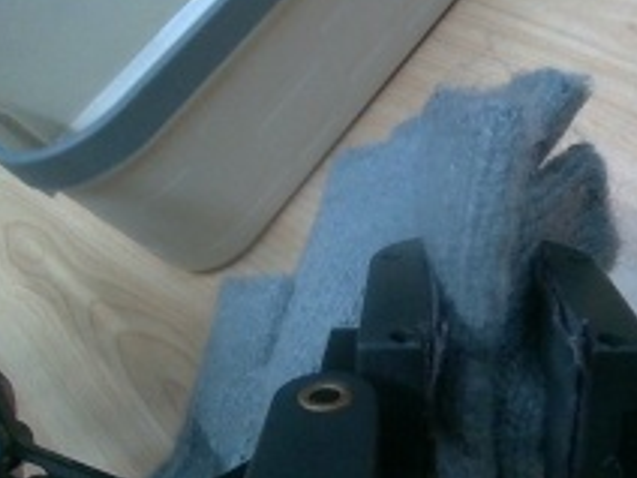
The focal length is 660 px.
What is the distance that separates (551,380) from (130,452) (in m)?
0.207

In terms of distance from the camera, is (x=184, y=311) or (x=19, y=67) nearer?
(x=184, y=311)

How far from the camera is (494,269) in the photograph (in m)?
0.091

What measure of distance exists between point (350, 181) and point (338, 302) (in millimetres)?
32

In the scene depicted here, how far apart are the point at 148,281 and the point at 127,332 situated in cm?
2.4

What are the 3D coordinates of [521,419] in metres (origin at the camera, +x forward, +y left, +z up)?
(0.088, -0.029, -0.026)

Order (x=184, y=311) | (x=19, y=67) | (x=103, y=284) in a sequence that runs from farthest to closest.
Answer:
(x=19, y=67)
(x=103, y=284)
(x=184, y=311)

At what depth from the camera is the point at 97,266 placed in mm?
322

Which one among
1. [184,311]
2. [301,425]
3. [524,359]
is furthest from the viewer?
[184,311]

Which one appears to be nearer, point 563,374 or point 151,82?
point 563,374

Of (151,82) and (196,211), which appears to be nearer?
(151,82)

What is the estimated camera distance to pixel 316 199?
28.2cm

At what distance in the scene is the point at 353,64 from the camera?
0.276 m

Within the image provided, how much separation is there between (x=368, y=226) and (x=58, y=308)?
0.698 ft

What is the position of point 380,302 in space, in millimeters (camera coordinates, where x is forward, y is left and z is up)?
(85, -8, -8)

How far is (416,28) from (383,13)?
2.6 cm

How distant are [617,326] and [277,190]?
210 millimetres

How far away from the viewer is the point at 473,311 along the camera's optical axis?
9.1 centimetres

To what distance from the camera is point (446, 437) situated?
0.292 ft

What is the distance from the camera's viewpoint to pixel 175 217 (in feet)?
0.823

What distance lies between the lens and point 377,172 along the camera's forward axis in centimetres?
15.8

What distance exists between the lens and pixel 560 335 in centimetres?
8.0

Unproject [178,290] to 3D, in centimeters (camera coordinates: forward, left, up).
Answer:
(28.8, 5.8, -2.2)
